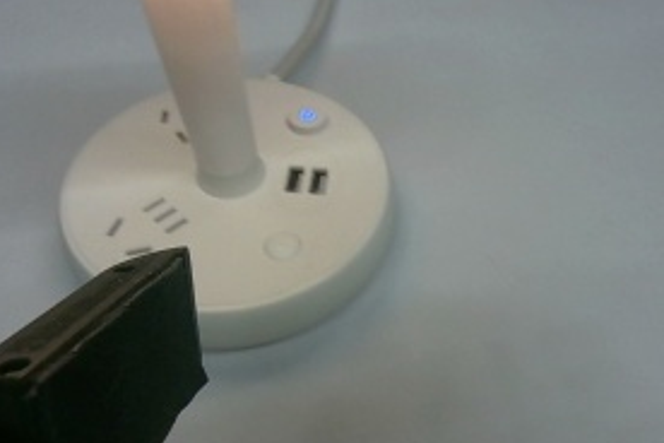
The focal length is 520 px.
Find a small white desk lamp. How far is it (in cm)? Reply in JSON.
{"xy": [232, 169], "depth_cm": 17.7}
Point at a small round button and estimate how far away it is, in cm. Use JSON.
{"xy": [306, 121], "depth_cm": 20.8}
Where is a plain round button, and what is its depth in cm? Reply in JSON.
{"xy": [282, 244], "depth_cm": 17.5}
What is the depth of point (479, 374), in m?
0.186
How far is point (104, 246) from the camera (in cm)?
16.7
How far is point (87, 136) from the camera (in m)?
0.237
